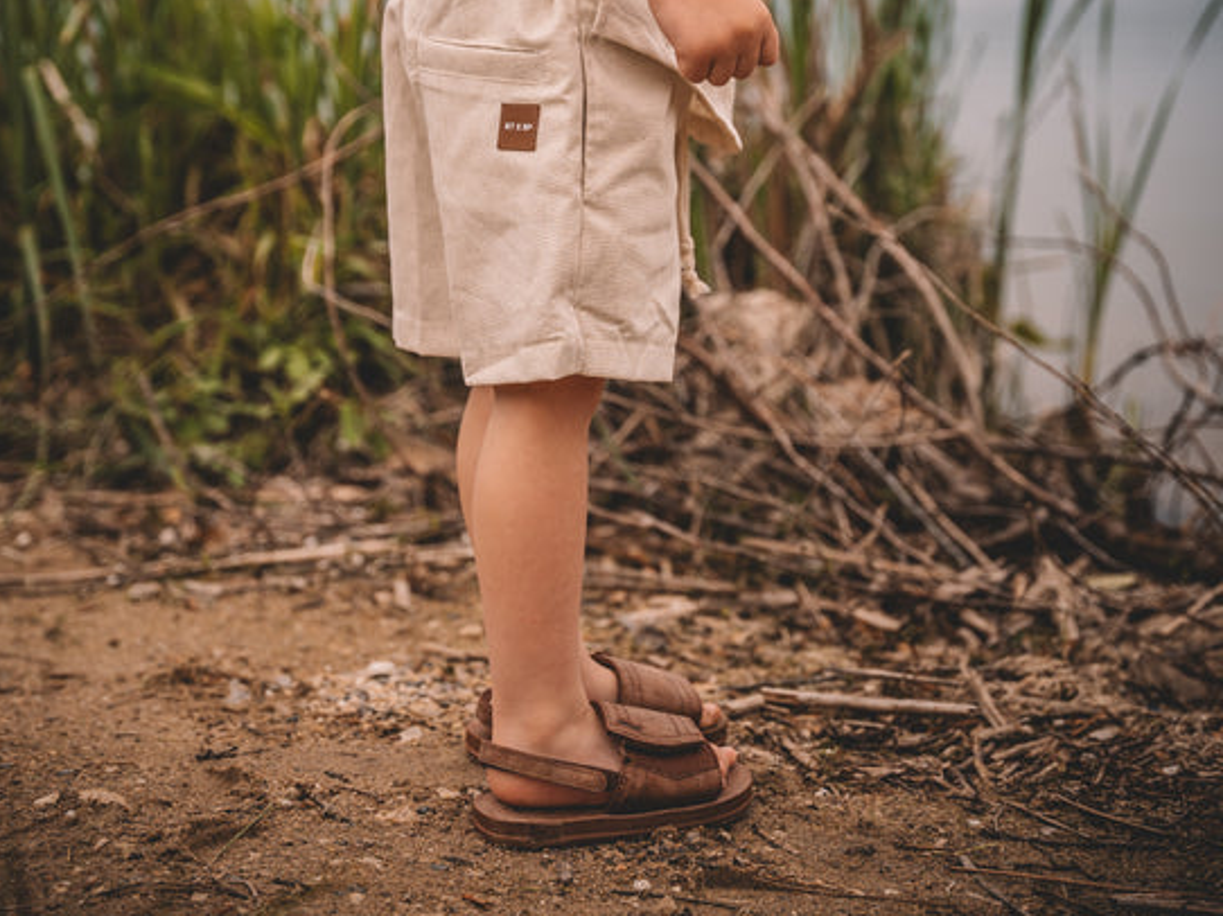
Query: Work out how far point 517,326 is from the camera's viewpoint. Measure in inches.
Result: In this image, the depth of point 517,326 is roughly 44 inches.
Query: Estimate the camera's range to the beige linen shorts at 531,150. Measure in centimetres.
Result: The depth of the beige linen shorts at 531,150 is 111 centimetres.
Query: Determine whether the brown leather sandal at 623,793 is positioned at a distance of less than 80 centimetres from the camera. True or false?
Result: false
